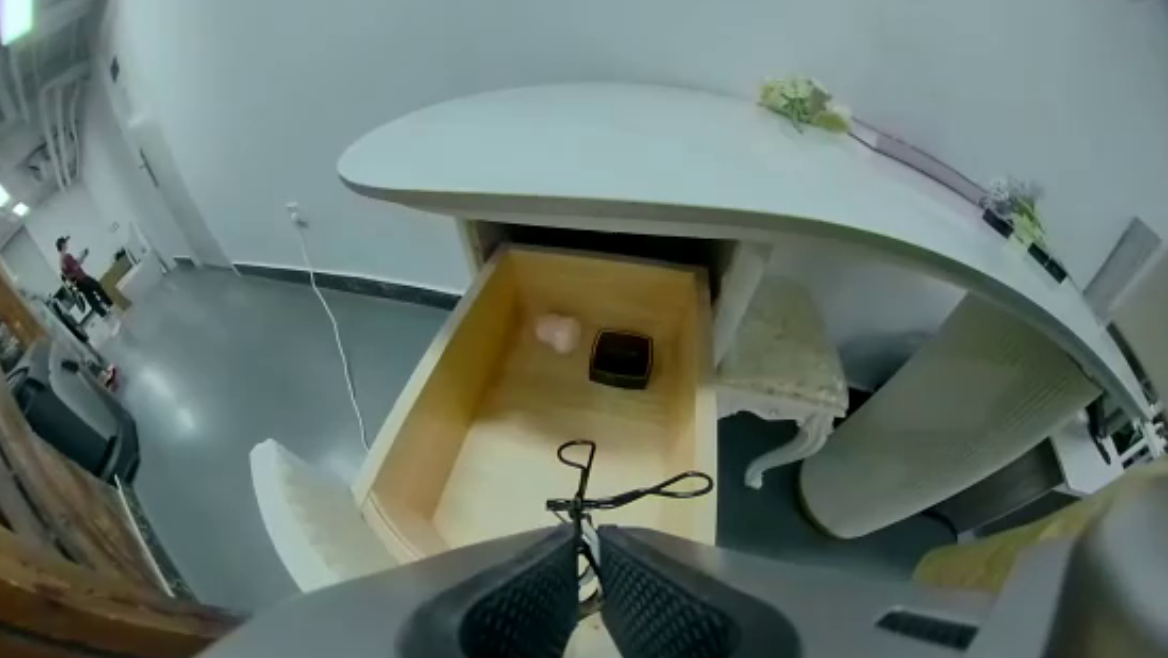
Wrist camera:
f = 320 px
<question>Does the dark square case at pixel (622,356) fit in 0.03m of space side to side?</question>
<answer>No</answer>
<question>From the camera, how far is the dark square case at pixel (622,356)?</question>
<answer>339mm</answer>
